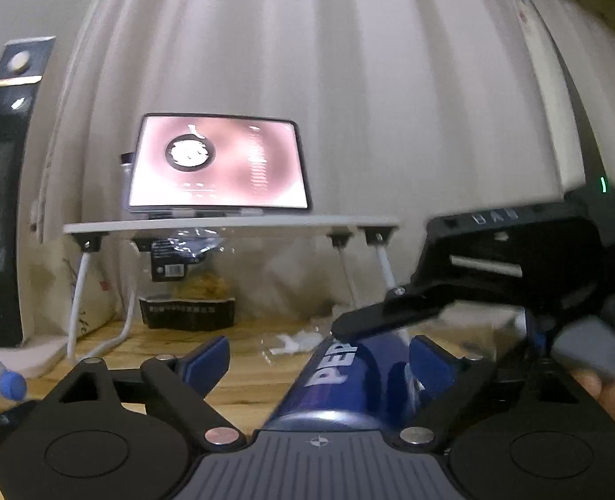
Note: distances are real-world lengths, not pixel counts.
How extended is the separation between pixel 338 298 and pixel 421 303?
60.3 cm

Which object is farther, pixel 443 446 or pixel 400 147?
pixel 400 147

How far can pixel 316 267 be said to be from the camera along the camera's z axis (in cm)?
78.2

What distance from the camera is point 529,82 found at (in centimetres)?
87.2

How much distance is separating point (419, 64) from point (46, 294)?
104.8cm

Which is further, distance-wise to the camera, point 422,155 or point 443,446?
point 422,155

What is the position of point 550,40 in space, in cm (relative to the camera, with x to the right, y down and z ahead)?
(98.0, -87.3, 87.5)

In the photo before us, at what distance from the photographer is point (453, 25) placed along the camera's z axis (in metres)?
0.811

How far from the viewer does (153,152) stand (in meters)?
0.417

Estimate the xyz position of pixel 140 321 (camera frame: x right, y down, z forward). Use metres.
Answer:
(-0.391, 0.164, 0.693)

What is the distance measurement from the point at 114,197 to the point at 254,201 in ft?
1.595

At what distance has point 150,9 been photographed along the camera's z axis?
0.694 meters

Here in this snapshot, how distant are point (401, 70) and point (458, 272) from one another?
83.7 centimetres

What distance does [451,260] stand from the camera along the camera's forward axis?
134 mm

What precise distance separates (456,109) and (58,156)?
1.055 metres

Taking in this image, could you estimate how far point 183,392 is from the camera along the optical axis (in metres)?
0.076

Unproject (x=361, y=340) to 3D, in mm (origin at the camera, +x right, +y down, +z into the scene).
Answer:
(26, 44, 154)

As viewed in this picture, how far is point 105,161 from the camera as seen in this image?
2.277ft

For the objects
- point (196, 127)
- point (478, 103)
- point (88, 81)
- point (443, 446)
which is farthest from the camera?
point (478, 103)

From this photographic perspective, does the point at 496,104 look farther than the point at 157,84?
Yes

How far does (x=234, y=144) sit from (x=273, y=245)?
0.355m

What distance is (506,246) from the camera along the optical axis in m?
0.123

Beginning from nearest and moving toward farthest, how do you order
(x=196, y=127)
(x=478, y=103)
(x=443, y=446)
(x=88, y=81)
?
(x=443, y=446) < (x=196, y=127) < (x=88, y=81) < (x=478, y=103)
